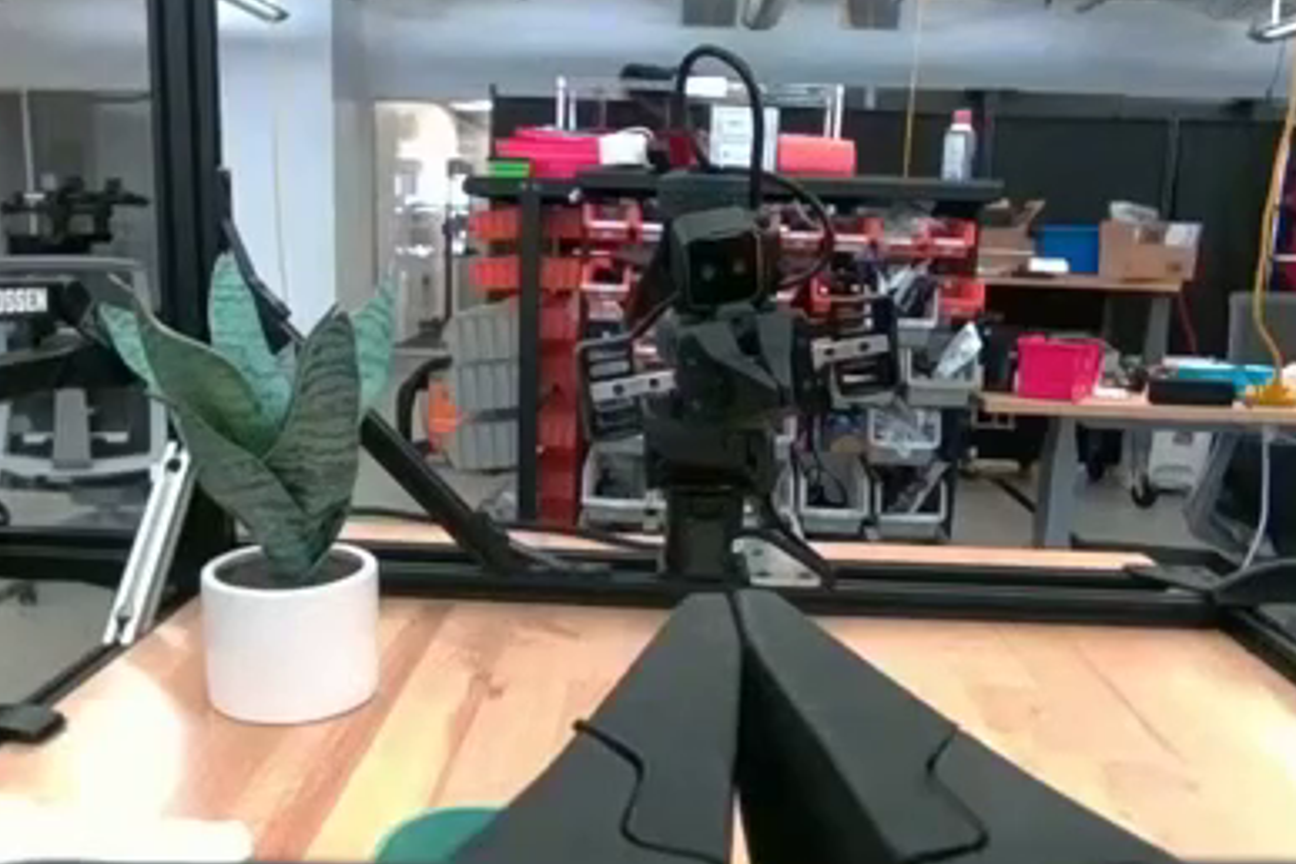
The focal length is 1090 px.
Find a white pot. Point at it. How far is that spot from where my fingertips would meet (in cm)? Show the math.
Where the fingertips would meet: at (726, 636), depth ≈ 10.9 cm
White pot: at (286, 634), depth ≈ 58.4 cm
Ahead = object depth - fingertip depth = 58.4 - 10.9 = 47.5 cm
Right of the fingertips ≈ -19.1 cm
Down from the fingertips ≈ 8.0 cm
Distance = √(ahead² + right² + down²) = √(47.5² + (-19.1)² + 8.0²) = 51.8 cm
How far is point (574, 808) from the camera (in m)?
0.063
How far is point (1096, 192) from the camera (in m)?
4.548
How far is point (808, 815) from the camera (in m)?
0.076
